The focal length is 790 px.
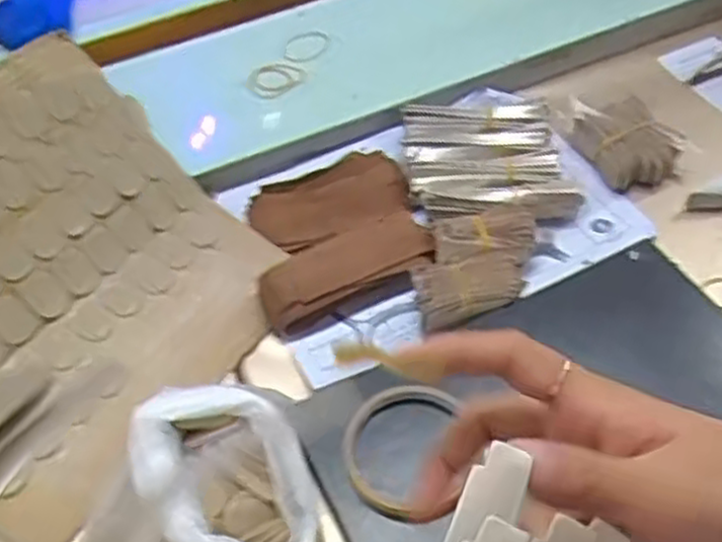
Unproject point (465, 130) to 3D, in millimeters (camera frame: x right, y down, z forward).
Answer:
(89, -120, 671)

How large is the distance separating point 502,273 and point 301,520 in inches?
8.90

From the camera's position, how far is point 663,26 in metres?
0.763

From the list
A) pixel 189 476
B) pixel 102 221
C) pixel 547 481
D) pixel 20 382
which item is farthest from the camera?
pixel 102 221

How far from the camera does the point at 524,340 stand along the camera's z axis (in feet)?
0.906

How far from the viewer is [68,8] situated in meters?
0.808

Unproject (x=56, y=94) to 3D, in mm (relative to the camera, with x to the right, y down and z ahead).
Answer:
(-231, -133, 591)

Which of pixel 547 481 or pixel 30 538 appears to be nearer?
pixel 547 481

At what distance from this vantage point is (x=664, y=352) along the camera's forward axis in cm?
53.9

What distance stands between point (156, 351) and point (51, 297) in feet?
0.277

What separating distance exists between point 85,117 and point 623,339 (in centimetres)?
42.8

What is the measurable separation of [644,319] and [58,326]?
415 mm

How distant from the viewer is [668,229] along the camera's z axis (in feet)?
2.029

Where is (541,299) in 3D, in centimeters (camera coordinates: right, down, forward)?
(12.9, 2.0, 56.2)

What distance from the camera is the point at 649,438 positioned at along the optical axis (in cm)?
26.4

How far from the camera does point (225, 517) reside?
0.469m

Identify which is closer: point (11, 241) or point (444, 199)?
point (11, 241)

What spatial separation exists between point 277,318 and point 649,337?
261 mm

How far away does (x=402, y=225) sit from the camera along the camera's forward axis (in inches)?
23.52

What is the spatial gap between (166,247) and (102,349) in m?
0.096

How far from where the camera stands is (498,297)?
0.560 m

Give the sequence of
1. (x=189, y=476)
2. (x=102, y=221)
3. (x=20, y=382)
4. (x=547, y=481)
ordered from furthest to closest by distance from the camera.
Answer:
1. (x=102, y=221)
2. (x=20, y=382)
3. (x=189, y=476)
4. (x=547, y=481)

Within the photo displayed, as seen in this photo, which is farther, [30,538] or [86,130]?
[86,130]
